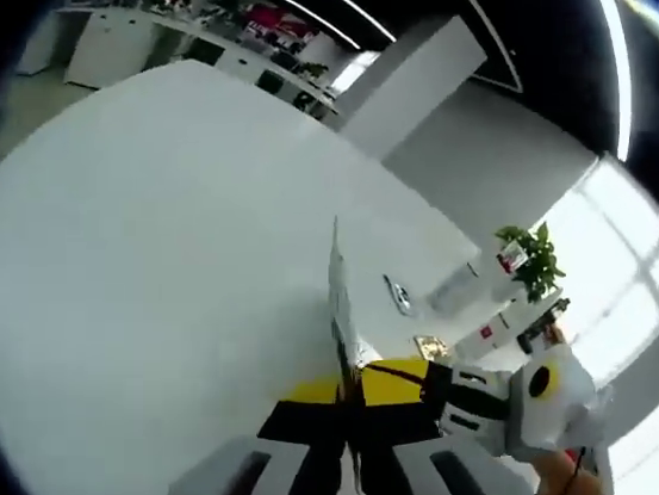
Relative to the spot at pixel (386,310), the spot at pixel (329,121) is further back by 248 cm.
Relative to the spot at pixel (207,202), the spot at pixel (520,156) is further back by 189 cm.
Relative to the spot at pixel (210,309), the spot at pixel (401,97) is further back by 218 cm.
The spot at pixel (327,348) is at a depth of 18 cm.
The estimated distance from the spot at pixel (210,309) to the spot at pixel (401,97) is 288 cm.
